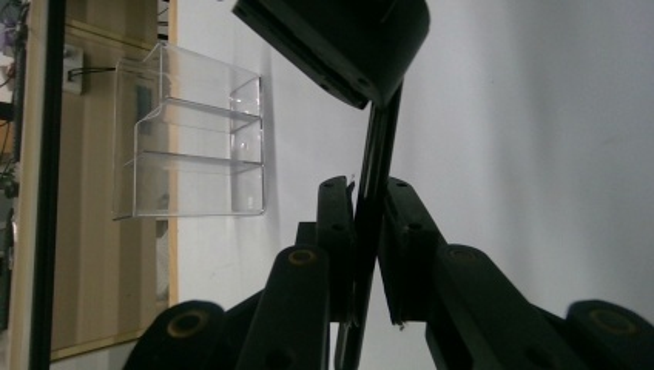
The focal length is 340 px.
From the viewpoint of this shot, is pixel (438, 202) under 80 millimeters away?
no
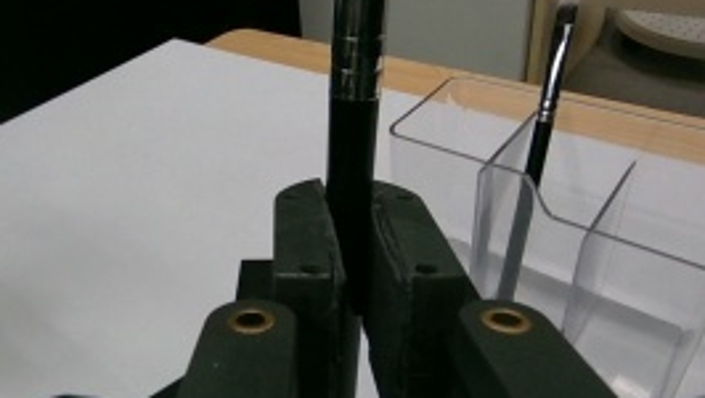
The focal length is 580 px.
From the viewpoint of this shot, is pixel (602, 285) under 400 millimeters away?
yes
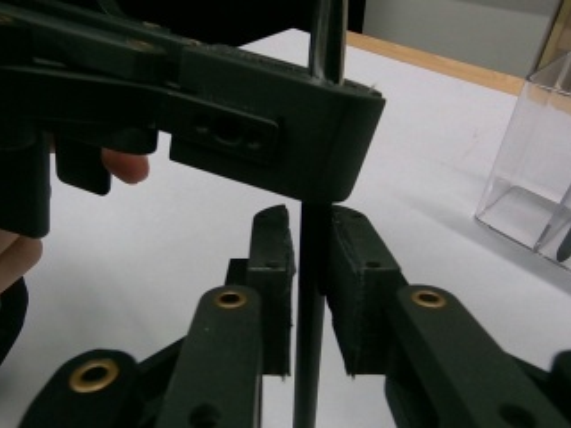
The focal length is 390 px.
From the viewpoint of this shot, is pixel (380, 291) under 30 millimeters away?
no
